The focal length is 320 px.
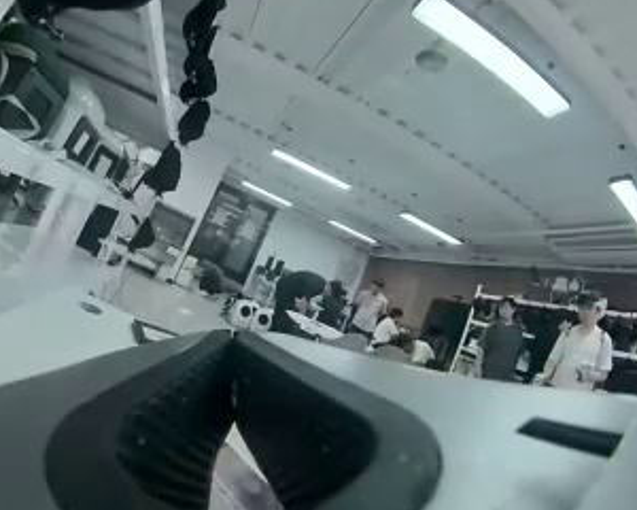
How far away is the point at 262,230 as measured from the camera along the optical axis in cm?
513.2

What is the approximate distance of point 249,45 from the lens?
8.642ft

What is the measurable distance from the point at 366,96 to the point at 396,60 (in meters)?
0.660

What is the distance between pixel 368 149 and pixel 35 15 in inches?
161.28

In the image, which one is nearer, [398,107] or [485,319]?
[398,107]

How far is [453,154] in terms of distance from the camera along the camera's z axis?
3.558m

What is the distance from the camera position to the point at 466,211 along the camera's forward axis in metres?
4.844

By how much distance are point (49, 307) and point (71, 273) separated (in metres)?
0.854

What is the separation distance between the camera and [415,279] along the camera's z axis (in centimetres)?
587.6

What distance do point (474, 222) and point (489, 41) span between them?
3.970 metres

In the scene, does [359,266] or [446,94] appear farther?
[359,266]

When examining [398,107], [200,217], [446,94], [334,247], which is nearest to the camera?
[446,94]

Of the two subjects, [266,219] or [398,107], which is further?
[266,219]

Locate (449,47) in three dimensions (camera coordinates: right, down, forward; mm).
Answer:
(1039, -1433, 2056)

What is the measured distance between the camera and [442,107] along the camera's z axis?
109.99 inches

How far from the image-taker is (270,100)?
11.634 ft

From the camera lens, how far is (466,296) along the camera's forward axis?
539.5 cm

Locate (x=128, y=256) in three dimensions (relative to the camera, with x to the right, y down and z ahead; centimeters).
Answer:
(-121.8, 5.2, 186.9)

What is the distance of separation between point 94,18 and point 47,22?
0.600 metres

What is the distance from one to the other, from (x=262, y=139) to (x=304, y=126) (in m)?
0.970

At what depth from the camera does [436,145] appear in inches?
137.42

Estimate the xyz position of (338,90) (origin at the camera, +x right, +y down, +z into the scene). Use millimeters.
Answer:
(266, -1634, 3012)

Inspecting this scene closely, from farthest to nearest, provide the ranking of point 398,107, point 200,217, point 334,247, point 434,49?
point 334,247, point 200,217, point 398,107, point 434,49
